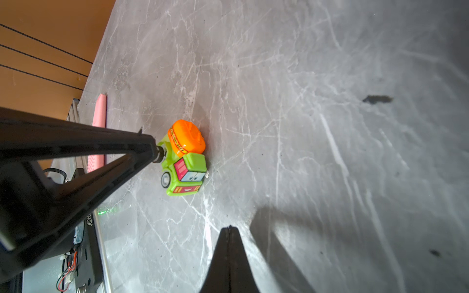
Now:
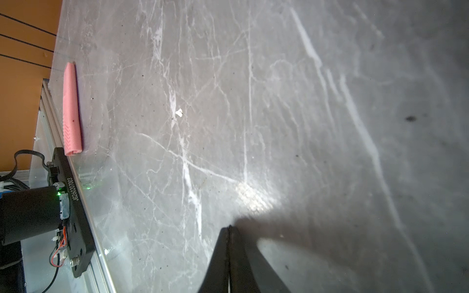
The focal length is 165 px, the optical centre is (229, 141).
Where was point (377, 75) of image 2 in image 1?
[402, 201]
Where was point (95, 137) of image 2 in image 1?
hidden
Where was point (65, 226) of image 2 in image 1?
[76, 251]
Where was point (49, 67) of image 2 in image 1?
[81, 89]
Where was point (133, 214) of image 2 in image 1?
[149, 258]
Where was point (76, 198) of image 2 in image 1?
[90, 224]
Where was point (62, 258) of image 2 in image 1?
[67, 281]
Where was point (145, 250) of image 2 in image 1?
out of view
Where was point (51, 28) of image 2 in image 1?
[88, 56]
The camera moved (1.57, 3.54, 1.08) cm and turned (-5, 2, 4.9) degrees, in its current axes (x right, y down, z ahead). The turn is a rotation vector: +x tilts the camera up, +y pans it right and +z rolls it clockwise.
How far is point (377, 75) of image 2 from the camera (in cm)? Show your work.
In image 1: (402, 201)
Lens distortion: small
Without the rotation = (402, 201) rotated by (5, -2, -4.9) degrees = (390, 170)
Disparity in y = 170 - 75 = 95 px
Pixels from centre = 170 - 141 = 29 px
Depth = (focal length * move down - pixels from centre * move ahead) / disparity = (165 * 3.54 - 29 * 1.08) / 95 = (584.1 - 31.32) / 95 = 552.78 / 95 = 5.8 cm
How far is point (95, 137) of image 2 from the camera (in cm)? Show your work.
In image 1: hidden, so can't triangulate
Depth: about 21.5 cm
